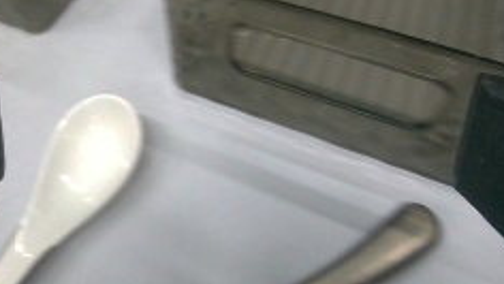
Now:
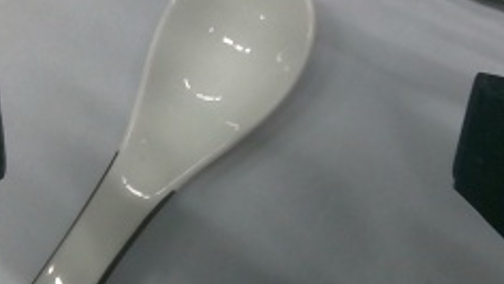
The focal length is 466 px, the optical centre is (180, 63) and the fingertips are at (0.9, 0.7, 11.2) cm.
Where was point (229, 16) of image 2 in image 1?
[90, 135]
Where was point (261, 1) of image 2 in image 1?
[108, 123]
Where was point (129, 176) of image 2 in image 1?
[22, 241]
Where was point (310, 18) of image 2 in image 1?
[135, 132]
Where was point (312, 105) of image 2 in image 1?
[144, 187]
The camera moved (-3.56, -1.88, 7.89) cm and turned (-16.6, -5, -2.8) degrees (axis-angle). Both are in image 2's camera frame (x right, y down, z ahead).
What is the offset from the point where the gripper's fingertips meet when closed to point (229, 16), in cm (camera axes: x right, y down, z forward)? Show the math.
Same point in image 1: (90, 135)
Lens distortion: small
Without the rotation = (90, 135) rotated by (16.6, 5, 2.8) degrees = (132, -5)
Disparity in x = 132 - 229 = -97 px
Pixels from centre = 132 - 180 = -48 px
Depth = (focal length * move right - pixels from centre * move ahead) / disparity = (466 * (-3.56) - (-48) * 7.89) / (-97) = (-1658.96 - (-378.72)) / (-97) = -1280.24 / (-97) = 13.2 cm
Right of the camera = (x - centre x) * depth / focal length = (229 - 180) * 13.2 / 466 = 1.4 cm
Down from the camera = (y - centre y) * depth / focal length = (16 - 63) * 13.2 / 466 = -1.3 cm
From the fingertips = (right, down, depth) - fingertips = (1.4, -1.3, 13.2) - (0.9, 0.7, 11.2) = (0.5, -2.0, 2.0) cm
Between the fingers? no
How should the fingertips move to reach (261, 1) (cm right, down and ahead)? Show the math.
Same point in image 1: (108, 123)
Lens distortion: small
Without the rotation = (108, 123) rotated by (16.6, 5, 2.8) degrees = (150, -16)
Disparity in x = 150 - 261 = -111 px
Pixels from centre = 150 - 180 = -30 px
Depth = (focal length * move right - pixels from centre * move ahead) / disparity = (466 * (-3.56) - (-30) * 7.89) / (-111) = (-1658.96 - (-236.7)) / (-111) = -1422.26 / (-111) = 12.8 cm
Right of the camera = (x - centre x) * depth / focal length = (261 - 180) * 12.8 / 466 = 2.2 cm
Down from the camera = (y - centre y) * depth / focal length = (1 - 63) * 12.8 / 466 = -1.7 cm
From the fingertips = (right, down, depth) - fingertips = (2.2, -1.7, 12.8) - (0.9, 0.7, 11.2) = (1.3, -2.4, 1.6) cm
Between the fingers? no
